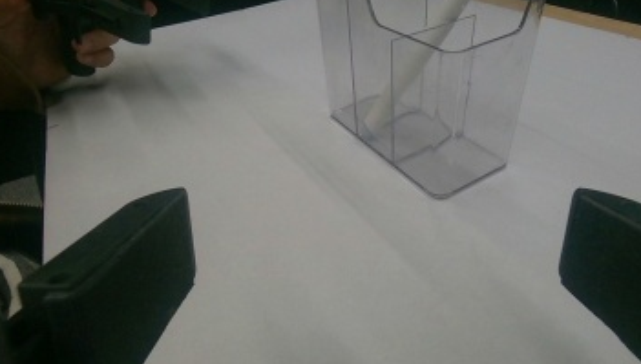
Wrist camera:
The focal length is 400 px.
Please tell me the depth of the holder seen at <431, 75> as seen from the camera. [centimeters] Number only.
18.4
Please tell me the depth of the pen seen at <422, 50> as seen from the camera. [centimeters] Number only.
18.1
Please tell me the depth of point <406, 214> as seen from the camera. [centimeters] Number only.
21.9
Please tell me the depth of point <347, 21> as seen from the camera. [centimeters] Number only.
22.9
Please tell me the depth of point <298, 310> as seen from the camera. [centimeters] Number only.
17.9
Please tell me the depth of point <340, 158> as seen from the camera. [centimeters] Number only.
26.7
